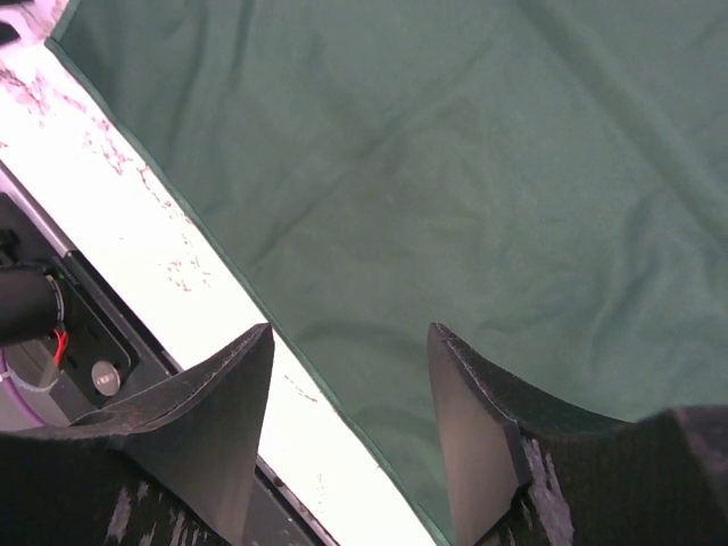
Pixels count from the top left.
Operator: Let me know the depth of the surface at (402,249).
Robot: ~0.27 m.
Operator: distance from camera to the surface at (613,79)?
Robot: ~0.22 m.
Operator: Could you estimate how far the surface at (340,16) is from the camera?
Robot: ~0.26 m.
Operator: Distance of the surface at (91,180) from the lens?
Robot: ~0.35 m.
Operator: So how far away from us is the surface at (386,224) in this picture?
Robot: ~0.27 m.
Operator: Depth reading at the surface at (261,242)?
Robot: ~0.30 m.
Operator: Give me the range from the camera to the surface at (24,273).
Robot: ~0.35 m.
